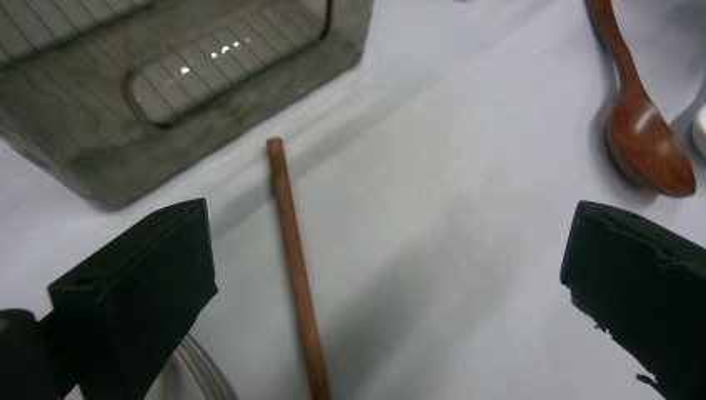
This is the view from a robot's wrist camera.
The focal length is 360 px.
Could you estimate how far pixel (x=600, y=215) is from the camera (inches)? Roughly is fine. 3 in.
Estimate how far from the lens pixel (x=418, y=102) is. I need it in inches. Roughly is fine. 8 in.
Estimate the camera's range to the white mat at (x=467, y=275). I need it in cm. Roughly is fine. 16 cm.
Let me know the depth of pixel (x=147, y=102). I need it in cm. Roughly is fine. 17 cm.
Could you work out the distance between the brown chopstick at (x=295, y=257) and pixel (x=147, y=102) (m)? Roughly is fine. 0.10 m.
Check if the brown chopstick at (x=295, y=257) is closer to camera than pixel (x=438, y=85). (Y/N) Y.
